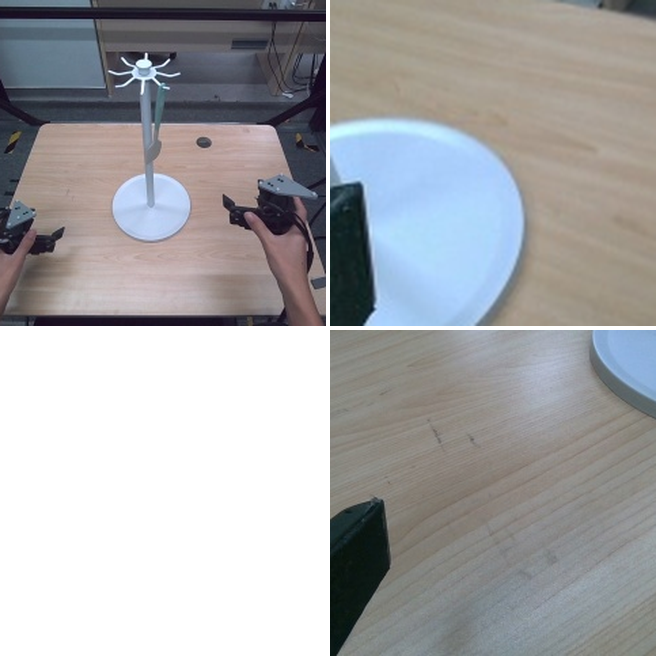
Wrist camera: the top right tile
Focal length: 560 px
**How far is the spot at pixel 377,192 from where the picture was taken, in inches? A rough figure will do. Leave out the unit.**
14

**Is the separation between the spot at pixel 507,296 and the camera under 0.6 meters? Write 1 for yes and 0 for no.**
1

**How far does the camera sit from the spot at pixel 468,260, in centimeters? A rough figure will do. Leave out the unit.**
32

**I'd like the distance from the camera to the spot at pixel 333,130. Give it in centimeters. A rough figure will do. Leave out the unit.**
41

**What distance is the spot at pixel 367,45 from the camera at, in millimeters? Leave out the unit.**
520

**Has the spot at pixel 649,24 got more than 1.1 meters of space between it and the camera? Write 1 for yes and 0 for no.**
0

